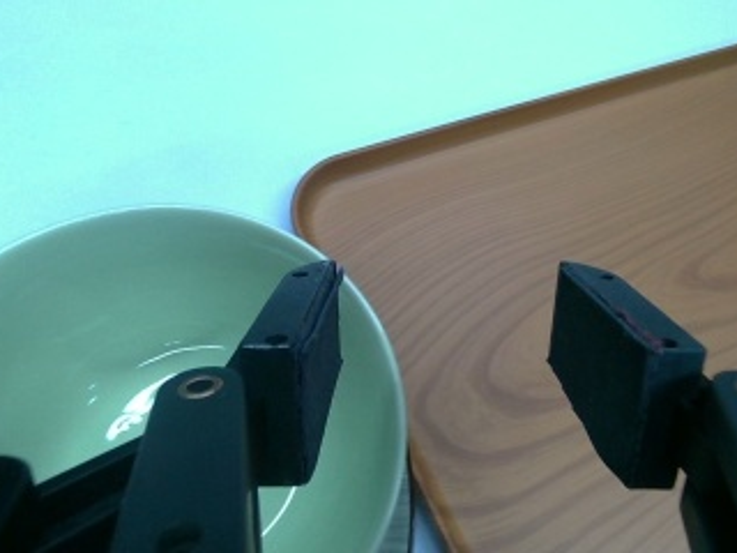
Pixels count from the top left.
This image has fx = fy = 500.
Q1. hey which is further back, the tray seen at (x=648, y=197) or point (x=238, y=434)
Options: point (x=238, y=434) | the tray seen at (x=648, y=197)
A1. the tray seen at (x=648, y=197)

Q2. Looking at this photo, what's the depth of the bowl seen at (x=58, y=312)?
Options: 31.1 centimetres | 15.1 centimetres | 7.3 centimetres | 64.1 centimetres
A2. 15.1 centimetres

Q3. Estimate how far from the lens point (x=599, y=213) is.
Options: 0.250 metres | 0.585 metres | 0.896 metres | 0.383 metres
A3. 0.250 metres

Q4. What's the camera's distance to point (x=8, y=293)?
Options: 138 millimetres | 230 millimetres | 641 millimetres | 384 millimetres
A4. 138 millimetres

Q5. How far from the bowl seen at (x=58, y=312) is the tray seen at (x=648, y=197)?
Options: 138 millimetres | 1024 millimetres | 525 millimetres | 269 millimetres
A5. 269 millimetres

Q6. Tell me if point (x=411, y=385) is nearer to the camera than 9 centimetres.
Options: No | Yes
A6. No

